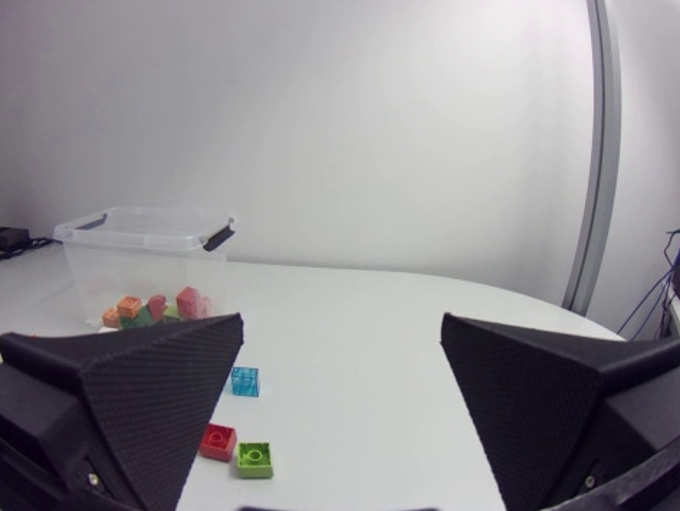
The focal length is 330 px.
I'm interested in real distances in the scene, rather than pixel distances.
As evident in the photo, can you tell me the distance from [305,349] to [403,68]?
64.6 centimetres

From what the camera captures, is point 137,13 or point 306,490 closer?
point 306,490

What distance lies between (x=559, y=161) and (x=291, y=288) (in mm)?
779

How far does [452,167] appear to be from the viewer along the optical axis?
0.75 m

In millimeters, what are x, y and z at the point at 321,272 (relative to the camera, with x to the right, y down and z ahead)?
(-44, 41, 777)

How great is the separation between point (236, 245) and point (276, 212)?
0.459ft

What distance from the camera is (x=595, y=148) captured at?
511 millimetres

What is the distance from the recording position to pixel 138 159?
0.74m

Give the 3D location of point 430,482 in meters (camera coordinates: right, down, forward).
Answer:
(0.085, 0.221, 0.251)

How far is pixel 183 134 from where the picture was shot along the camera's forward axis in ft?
2.38

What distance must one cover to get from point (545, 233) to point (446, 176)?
34.9 cm

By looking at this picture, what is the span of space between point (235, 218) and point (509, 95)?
71.5cm

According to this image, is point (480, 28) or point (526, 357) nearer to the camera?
point (526, 357)

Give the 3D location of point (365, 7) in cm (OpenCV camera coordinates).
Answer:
(6.0, -59.6, 62.4)

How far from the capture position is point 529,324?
55.0 cm

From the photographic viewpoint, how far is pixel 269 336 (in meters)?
0.50

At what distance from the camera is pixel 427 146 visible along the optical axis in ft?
2.40

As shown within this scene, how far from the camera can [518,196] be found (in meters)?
0.76

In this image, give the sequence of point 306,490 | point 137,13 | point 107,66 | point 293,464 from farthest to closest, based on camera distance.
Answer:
point 107,66 > point 137,13 > point 293,464 > point 306,490

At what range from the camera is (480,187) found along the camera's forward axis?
2.492 ft

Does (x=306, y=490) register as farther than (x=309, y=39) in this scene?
No

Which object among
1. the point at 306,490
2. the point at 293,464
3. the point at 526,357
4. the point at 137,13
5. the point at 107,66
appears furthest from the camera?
the point at 107,66

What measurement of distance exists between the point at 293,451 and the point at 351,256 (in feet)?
1.87
